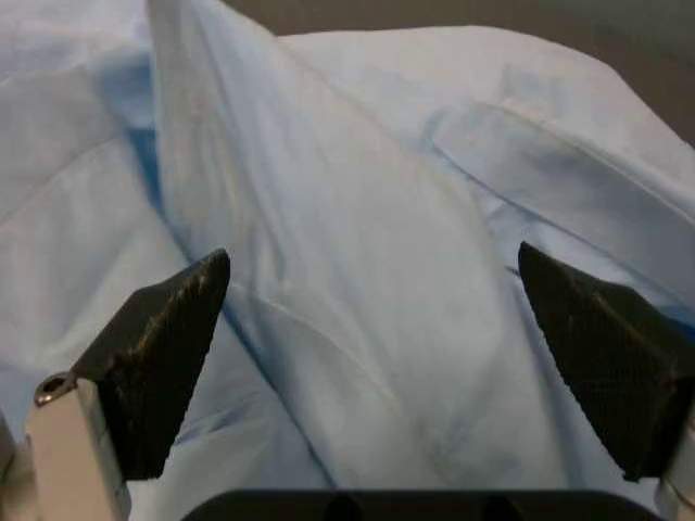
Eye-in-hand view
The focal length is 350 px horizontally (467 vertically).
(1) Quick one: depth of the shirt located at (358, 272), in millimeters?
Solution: 147 mm
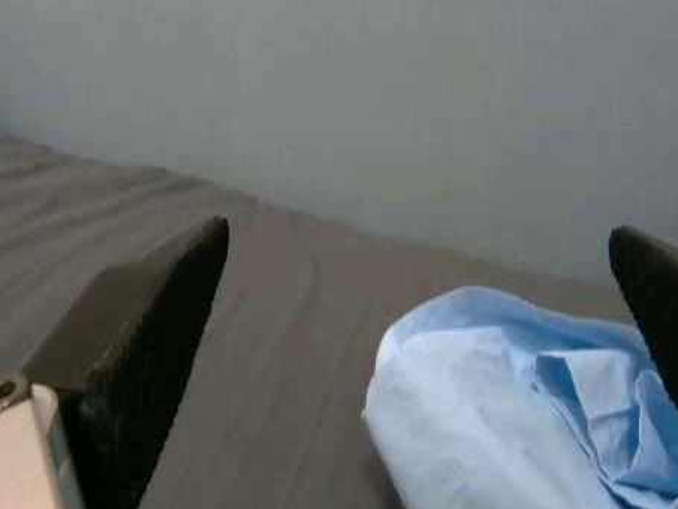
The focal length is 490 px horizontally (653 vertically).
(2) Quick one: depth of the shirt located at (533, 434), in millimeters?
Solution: 311 mm
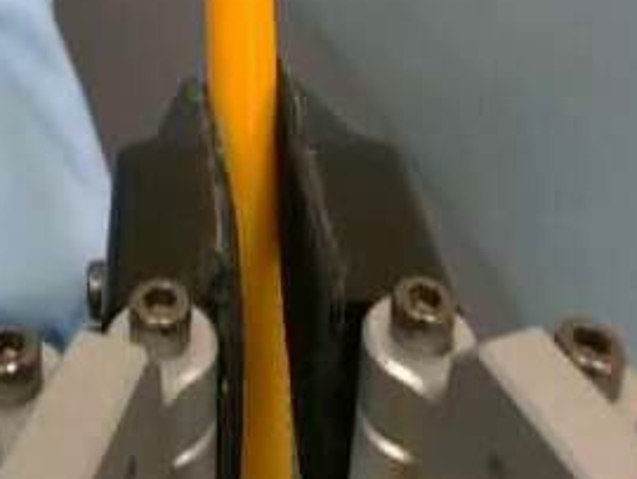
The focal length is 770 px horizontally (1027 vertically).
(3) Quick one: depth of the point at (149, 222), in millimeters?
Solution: 98 mm
